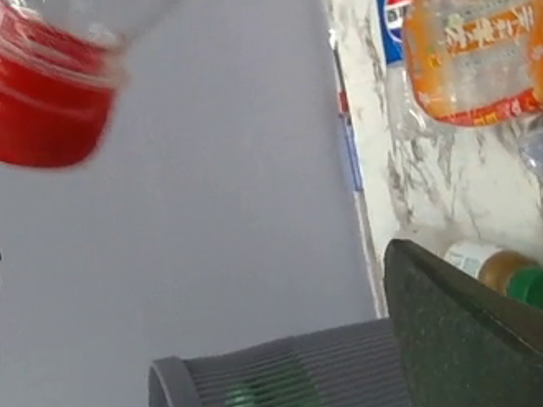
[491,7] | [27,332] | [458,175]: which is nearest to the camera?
[491,7]

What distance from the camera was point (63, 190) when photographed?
26.59 inches

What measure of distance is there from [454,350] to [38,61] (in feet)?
0.283

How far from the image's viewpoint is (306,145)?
77.8cm

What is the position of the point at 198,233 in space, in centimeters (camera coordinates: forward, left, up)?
(73.3, 8.3, -3.3)

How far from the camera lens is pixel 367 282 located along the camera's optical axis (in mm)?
812

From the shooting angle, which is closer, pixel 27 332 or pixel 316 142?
pixel 27 332

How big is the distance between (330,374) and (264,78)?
1.295 feet

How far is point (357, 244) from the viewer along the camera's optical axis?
807 mm

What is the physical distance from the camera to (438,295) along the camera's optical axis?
11.7 centimetres

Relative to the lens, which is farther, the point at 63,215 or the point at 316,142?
the point at 316,142

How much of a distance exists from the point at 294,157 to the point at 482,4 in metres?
0.357

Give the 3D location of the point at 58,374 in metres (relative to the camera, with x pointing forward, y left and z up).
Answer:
(0.680, 0.227, -0.183)

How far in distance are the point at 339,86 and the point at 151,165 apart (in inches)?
9.53

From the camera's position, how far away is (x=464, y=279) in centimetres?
12.1

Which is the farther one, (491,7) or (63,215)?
(63,215)

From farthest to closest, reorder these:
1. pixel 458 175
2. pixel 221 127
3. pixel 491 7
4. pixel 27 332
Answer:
pixel 221 127 > pixel 27 332 > pixel 458 175 > pixel 491 7

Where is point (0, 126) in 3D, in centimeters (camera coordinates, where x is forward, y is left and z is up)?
(11.0, 4.8, 1.4)

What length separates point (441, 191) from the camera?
2.030 ft

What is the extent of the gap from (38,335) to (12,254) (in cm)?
9.0

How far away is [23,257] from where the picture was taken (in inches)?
26.12

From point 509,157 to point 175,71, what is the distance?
0.369m

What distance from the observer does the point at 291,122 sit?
0.770 m
